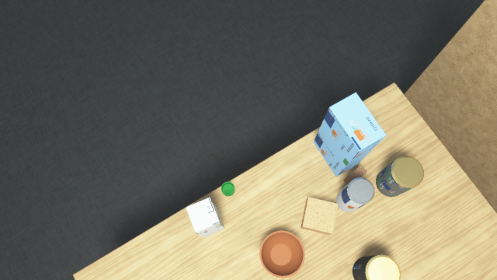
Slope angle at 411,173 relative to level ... 0 deg
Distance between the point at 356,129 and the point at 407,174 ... 17.0 cm
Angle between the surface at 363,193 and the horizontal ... 0 deg
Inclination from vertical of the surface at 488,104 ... 0 deg
